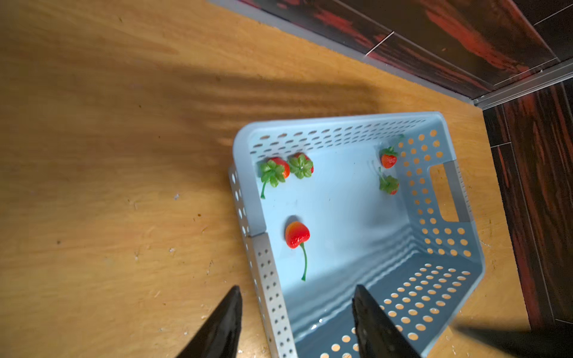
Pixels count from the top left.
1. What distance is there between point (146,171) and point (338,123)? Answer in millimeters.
172mm
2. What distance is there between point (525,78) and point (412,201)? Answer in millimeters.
601mm
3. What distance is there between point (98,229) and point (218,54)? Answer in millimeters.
192mm
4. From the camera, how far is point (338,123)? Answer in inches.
7.1in
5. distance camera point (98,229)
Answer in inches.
5.9in
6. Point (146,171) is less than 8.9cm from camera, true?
no
